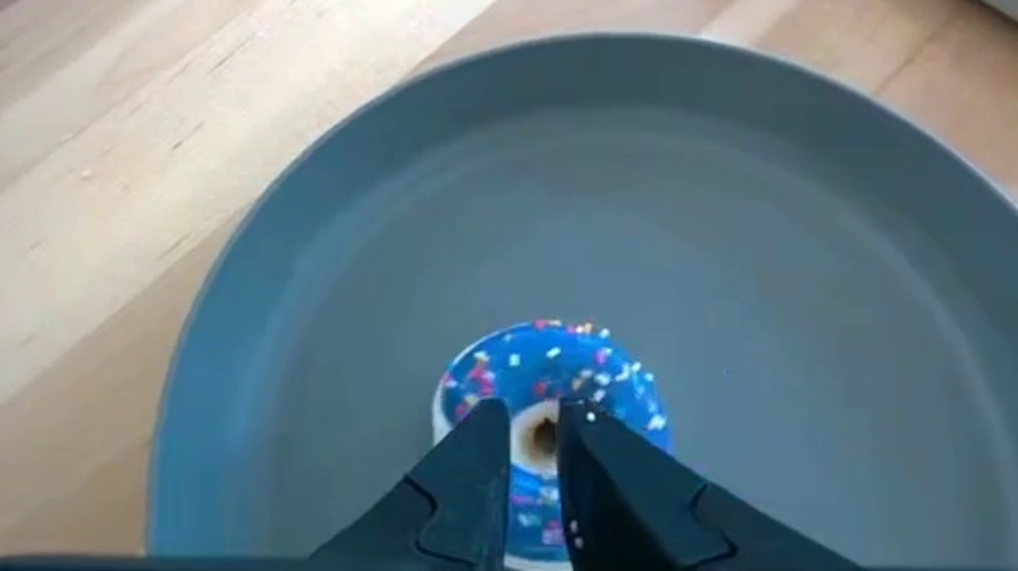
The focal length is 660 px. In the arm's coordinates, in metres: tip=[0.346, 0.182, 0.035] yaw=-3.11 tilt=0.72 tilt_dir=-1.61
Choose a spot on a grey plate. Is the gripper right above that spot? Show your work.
Grey plate: pixel (653, 186)
Where the gripper would land: (491, 462)
Error right in the picture ≈ 0.041 m
Error up in the picture ≈ 0.067 m
Picture right, in the arm's axes = (cos(yaw), sin(yaw)) = (cos(-3.11), sin(-3.11)) = (-1.000, -0.032)
Picture up, in the arm's axes = (-sin(yaw), cos(yaw)) = (0.032, -1.000)
Move = error right · picture right + error up · picture up = 0.041 · (-1.000, -0.032) + 0.067 · (0.032, -1.000) = (-0.039, -0.068) m
New position = tip + move = (0.346, 0.182) + (-0.039, -0.068) = (0.307, 0.114) m
Length of the move = √((-0.039)² + (-0.068)²) = 0.078 m
Lined up (within 0.02 m)? 0.078 ≥ 0.02, so no
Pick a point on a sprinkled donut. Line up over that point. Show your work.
Sprinkled donut: pixel (549, 359)
Where the gripper would land: (491, 462)
Error right in the picture ≈ 0.010 m
Error up in the picture ≈ 0.017 m
Picture right, in the arm's axes = (cos(yaw), sin(yaw)) = (cos(-3.11), sin(-3.11)) = (-1.000, -0.032)
Picture up, in the arm's axes = (-sin(yaw), cos(yaw)) = (0.032, -1.000)
Move = error right · picture right + error up · picture up = 0.010 · (-1.000, -0.032) + 0.017 · (0.032, -1.000) = (-0.009, -0.017) m
New position = tip + move = (0.346, 0.182) + (-0.009, -0.017) = (0.337, 0.165) m
Length of the move = √((-0.009)² + (-0.017)²) = 0.019 m
Already lined up (within 0.02 m)? 0.019 < 0.02, so yes
